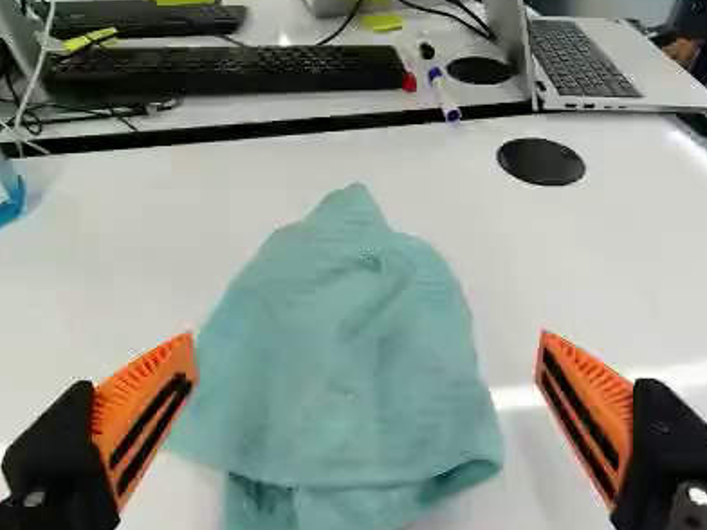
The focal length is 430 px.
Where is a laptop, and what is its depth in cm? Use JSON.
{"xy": [578, 54], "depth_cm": 62.0}
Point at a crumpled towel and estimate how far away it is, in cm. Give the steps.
Position in the image: (339, 368)
Edge pixels: (210, 467), (464, 299)
Apparent size = √((464 - 210)² + (467 - 299)²) = 305 px
True size ≈ 18.8 cm
Depth = focal length × true size / apparent size = 430 × 18.8 / 305 = 26.5 cm
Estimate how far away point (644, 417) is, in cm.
11.9
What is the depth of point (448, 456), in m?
0.221
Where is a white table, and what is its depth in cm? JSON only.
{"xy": [632, 249], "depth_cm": 36.9}
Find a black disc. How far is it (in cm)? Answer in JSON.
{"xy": [540, 161], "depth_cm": 45.9}
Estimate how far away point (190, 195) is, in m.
0.424
